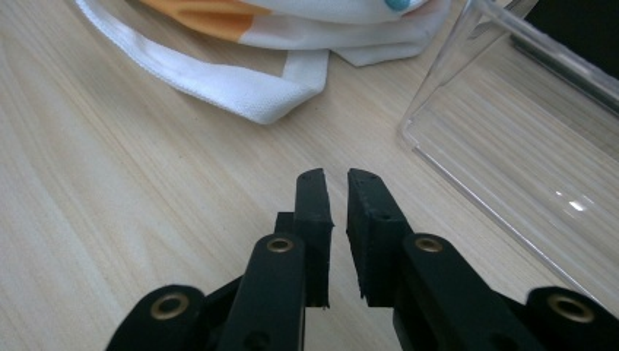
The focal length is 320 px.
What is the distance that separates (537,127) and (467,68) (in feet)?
0.161

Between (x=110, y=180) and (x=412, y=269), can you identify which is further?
(x=110, y=180)

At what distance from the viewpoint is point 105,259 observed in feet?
0.426

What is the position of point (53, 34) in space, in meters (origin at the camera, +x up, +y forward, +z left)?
(0.078, 0.176, 0.143)

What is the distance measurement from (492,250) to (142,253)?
0.151m

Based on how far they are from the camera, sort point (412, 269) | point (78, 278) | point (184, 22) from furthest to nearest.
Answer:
point (184, 22) → point (78, 278) → point (412, 269)

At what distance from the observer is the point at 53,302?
123mm

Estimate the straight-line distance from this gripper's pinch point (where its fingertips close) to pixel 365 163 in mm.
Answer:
46

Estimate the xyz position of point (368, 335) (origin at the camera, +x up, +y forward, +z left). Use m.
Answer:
(-0.062, 0.123, -0.023)

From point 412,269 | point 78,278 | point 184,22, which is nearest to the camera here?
point 412,269

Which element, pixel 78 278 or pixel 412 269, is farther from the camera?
pixel 78 278

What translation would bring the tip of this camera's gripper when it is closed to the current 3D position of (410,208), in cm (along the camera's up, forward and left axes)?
(-0.9, 3.3, -3.8)

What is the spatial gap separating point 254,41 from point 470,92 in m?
0.119

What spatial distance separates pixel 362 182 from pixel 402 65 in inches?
4.45

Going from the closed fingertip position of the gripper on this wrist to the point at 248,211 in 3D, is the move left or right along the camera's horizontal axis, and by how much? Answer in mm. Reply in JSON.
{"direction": "left", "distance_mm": 35}

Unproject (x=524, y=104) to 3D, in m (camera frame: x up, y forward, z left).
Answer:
(0.038, 0.172, -0.118)

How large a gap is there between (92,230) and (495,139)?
0.639ft

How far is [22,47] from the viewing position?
17.1 centimetres

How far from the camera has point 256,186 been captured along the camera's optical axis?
146mm

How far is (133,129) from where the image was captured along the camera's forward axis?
15.4cm

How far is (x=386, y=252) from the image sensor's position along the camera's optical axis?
0.076 m

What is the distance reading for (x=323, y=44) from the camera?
0.157m

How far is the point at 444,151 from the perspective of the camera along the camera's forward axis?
158 mm

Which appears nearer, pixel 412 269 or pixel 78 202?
pixel 412 269

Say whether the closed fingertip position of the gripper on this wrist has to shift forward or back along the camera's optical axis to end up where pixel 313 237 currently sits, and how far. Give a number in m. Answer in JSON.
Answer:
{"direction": "back", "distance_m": 0.036}

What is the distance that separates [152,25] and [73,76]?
5.0cm

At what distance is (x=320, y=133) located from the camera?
0.520ft
